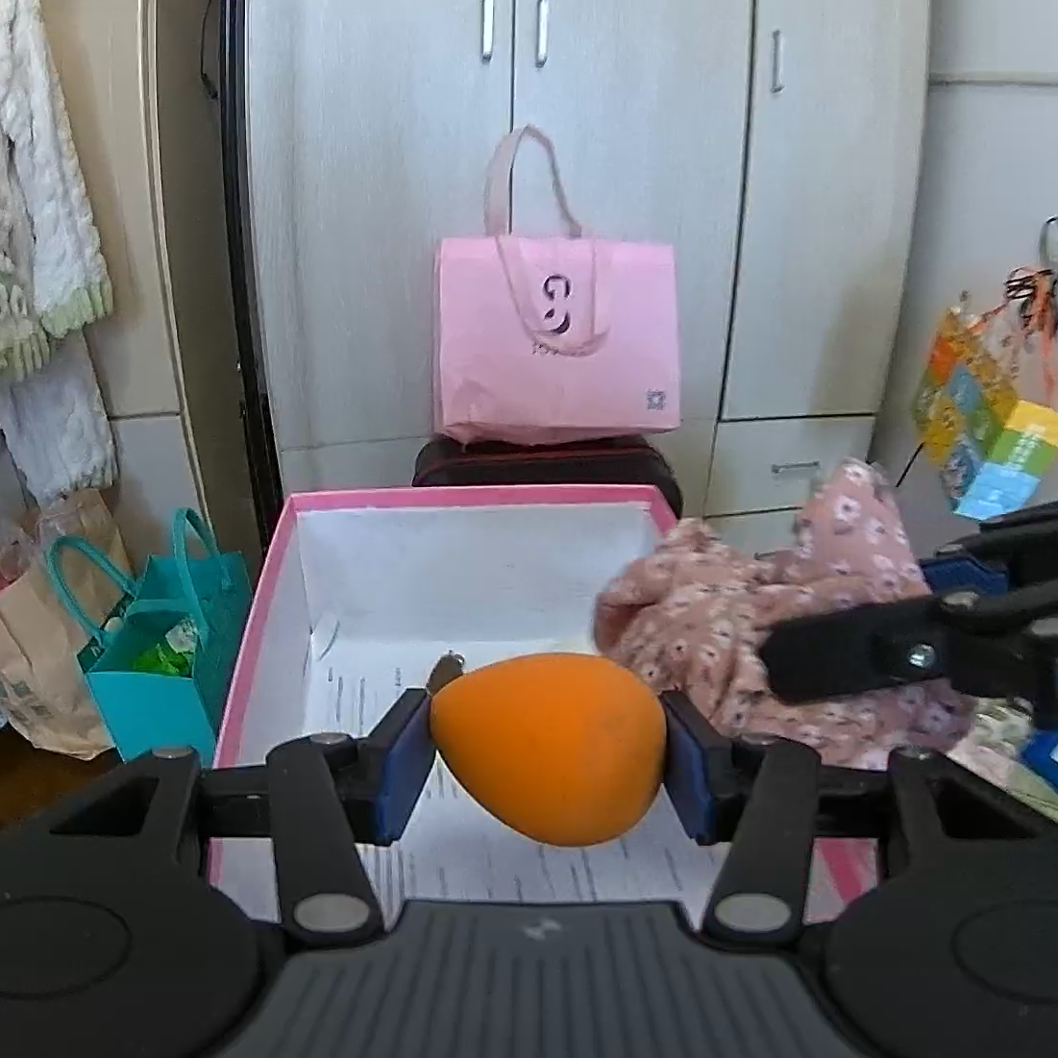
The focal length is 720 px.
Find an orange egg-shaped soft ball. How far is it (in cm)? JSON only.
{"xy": [553, 741], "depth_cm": 12.1}
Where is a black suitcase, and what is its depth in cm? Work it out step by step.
Position in the image: (623, 458)
Endpoints: (422, 449), (675, 477)
Size in pixels = √((675 − 422)² + (477 − 449)²) = 255 px
True size ≈ 35.2 cm
Distance from the camera = focal length × true size ÷ size in pixels = 720 × 35.2 ÷ 255 = 99.4 cm
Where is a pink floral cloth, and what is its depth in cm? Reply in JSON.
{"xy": [686, 615], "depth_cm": 16.6}
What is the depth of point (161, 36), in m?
0.761
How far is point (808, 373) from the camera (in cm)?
114.2
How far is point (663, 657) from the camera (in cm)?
16.4
